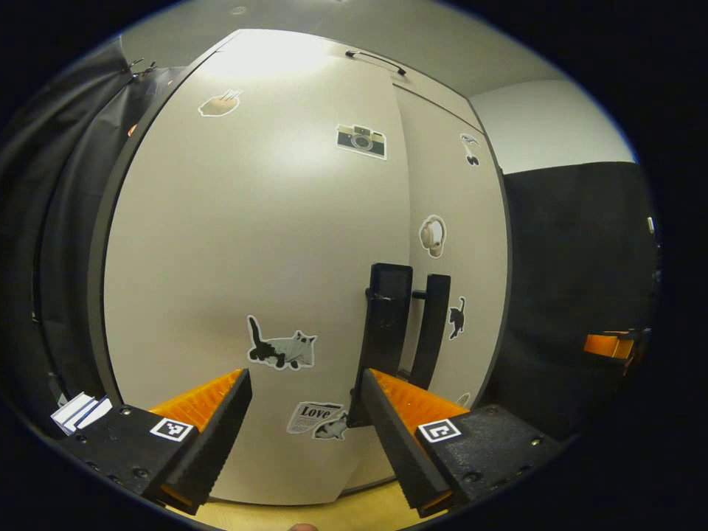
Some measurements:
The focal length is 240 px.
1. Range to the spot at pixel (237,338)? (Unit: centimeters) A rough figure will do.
About 14 cm
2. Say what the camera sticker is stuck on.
The camera sticker is on the left door of the pale cabinet.
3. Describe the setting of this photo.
It is an indoor space with a pale, sticker-covered cabinet flanked by black material.
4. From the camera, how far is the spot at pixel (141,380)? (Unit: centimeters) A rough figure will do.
About 10 cm
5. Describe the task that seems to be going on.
The gripper seems to be approaching a black handle to open or close a cabinet door.
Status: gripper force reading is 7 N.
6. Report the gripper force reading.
The gripper force reading is 7 N.
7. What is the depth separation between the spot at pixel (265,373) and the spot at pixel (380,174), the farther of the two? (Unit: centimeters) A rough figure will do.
About 5 cm
